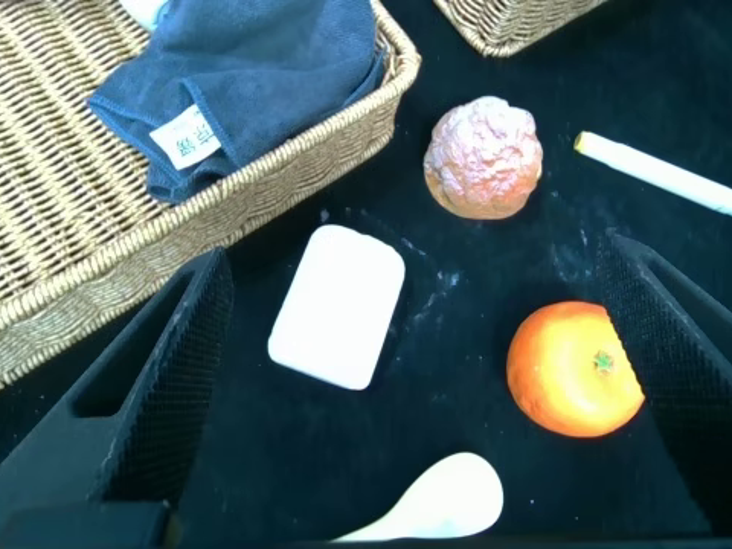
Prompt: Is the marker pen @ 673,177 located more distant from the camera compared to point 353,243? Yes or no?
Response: yes

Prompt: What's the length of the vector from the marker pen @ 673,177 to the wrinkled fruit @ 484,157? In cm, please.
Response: 16.6 centimetres

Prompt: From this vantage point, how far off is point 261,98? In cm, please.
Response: 26.4 centimetres

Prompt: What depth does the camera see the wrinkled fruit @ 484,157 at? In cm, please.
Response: 28.3 centimetres

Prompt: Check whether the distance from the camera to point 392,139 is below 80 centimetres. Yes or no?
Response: yes

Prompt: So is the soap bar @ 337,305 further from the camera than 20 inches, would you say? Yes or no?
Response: no

